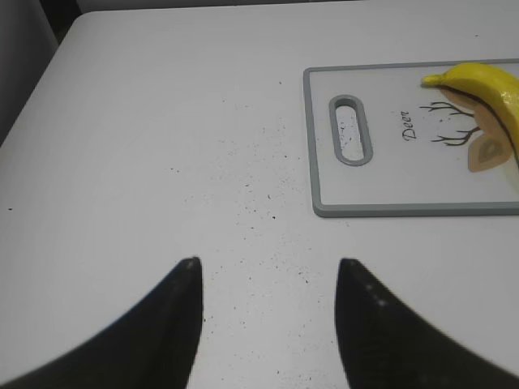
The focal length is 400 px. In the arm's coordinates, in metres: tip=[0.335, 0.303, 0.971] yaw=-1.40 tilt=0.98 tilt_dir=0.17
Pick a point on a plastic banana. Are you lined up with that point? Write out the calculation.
Plastic banana: at (486, 88)
Spot straight below the gripper: below the picture
Offset right in the picture ≈ 0.246 m
Offset up in the picture ≈ 0.306 m
Picture right, in the arm's axes = (cos(yaw), sin(yaw)) = (cos(-1.40), sin(-1.40)) = (0.170, -0.985)
Picture up, in the arm's axes = (-sin(yaw), cos(yaw)) = (0.985, 0.170)
Move = offset right * picture right + offset up * picture up = 0.246 * (0.170, -0.985) + 0.306 * (0.985, 0.170) = (0.343, -0.190) m
New position = tip + move = (0.335, 0.303) + (0.343, -0.190) = (0.678, 0.113) m
Length of the move = sqrt(0.343^2 + (-0.190)^2) = 0.392 m
Lined up (within 0.02 m)? 0.392 >= 0.02, so no
